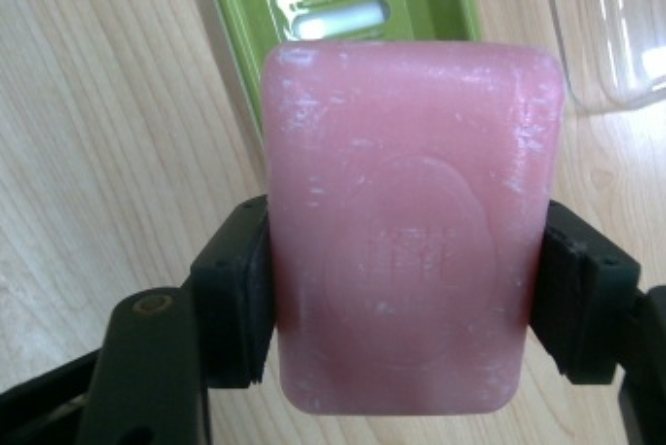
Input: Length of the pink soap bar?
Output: 6.7 cm
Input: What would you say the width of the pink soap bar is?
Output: 4.7 cm
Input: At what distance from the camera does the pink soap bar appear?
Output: 7.0 cm
